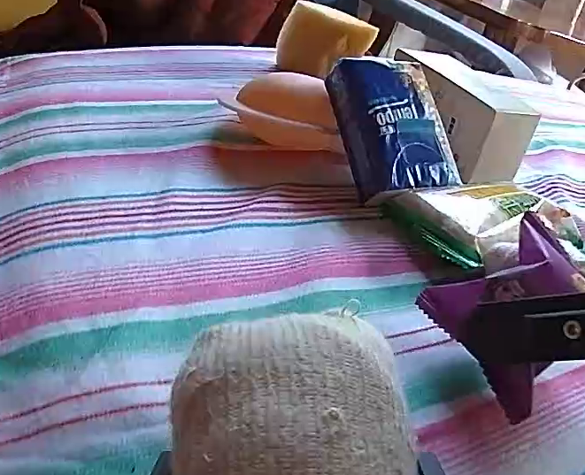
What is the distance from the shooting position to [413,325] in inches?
7.66

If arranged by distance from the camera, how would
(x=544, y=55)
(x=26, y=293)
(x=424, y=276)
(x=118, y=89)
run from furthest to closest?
(x=544, y=55), (x=118, y=89), (x=424, y=276), (x=26, y=293)

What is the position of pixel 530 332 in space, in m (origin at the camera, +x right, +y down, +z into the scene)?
(0.068, 0.025, 0.142)

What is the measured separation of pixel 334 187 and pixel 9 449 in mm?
194

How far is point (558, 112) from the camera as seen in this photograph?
521 millimetres

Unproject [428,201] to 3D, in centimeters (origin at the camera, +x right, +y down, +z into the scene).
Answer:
(6.1, -1.7, 24.1)

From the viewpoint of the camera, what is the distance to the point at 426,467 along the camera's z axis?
0.330ft

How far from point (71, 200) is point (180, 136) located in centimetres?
8.1

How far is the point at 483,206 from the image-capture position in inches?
9.37

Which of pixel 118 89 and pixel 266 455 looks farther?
pixel 118 89

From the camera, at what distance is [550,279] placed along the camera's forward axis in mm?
159

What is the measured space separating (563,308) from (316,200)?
0.141 meters

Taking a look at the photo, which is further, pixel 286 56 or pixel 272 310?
pixel 286 56

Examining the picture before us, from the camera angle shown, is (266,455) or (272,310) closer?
(266,455)

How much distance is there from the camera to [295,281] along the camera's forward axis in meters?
0.201

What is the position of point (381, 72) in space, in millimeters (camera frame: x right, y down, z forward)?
(44, -84, 264)

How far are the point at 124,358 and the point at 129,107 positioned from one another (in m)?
0.195

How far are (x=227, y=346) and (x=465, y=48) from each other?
81.5cm

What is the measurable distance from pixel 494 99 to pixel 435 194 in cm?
10.6

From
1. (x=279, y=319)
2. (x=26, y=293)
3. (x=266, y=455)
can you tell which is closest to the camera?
(x=266, y=455)

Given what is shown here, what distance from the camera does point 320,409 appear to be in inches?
3.69

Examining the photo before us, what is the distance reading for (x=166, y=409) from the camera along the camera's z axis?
0.468ft

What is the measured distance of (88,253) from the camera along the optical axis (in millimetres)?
192
